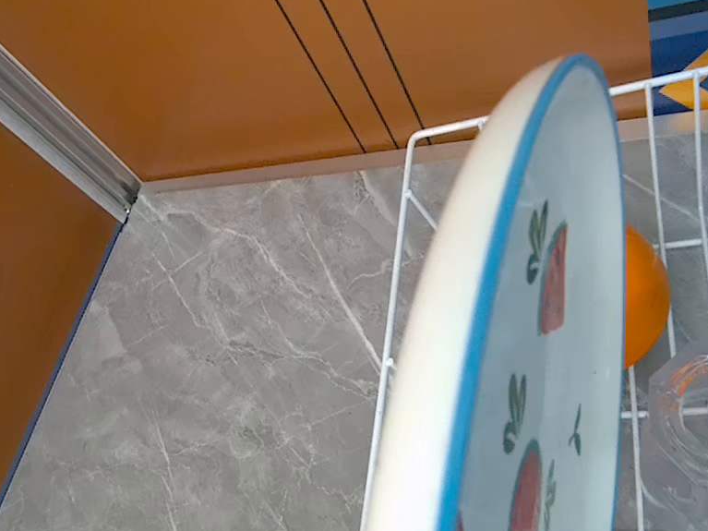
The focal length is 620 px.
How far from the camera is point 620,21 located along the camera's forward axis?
1.508 ft

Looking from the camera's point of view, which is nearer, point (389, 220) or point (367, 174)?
point (389, 220)

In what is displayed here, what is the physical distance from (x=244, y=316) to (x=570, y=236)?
462mm

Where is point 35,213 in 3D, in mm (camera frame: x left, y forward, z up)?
(355, 712, 52)

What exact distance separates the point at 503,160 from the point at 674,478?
0.245 metres

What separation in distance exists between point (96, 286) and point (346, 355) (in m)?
0.402

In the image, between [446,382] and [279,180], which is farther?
[279,180]

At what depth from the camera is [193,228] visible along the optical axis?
0.680 metres

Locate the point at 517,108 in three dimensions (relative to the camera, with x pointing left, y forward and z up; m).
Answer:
(-0.025, 0.095, 0.022)

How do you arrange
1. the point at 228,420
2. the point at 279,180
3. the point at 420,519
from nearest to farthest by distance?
the point at 420,519, the point at 228,420, the point at 279,180

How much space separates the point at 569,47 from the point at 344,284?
25.6cm

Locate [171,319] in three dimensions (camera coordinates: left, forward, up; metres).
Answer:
(0.181, 0.623, -0.051)

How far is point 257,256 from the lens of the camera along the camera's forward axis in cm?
61.4

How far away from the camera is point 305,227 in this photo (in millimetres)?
605

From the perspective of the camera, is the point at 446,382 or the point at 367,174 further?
the point at 367,174

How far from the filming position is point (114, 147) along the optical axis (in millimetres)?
757

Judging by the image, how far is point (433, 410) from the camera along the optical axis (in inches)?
2.74

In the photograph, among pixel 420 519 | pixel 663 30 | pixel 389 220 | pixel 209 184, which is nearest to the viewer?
pixel 420 519

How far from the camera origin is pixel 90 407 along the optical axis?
61.0cm

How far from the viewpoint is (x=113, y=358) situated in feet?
2.073

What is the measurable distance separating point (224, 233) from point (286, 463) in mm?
261

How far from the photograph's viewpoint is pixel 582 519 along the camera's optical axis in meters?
0.177

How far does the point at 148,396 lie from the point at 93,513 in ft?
0.340
